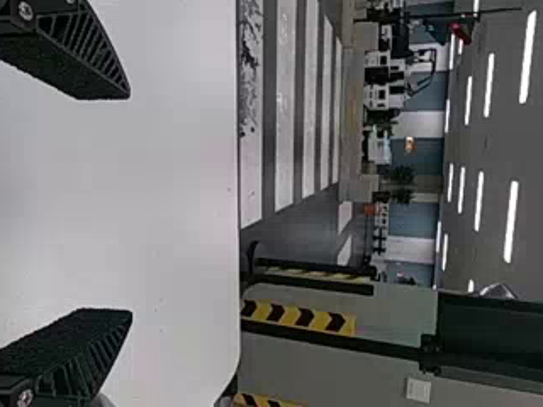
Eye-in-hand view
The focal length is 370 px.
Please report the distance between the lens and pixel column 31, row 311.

approx. 26.6 centimetres

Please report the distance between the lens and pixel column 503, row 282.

approx. 584.4 centimetres

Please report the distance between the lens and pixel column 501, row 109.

approx. 653.3 centimetres

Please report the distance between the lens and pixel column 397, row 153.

approx. 1249.6 centimetres

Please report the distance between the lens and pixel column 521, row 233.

approx. 519.3 centimetres

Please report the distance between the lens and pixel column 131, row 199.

approx. 36.2 centimetres

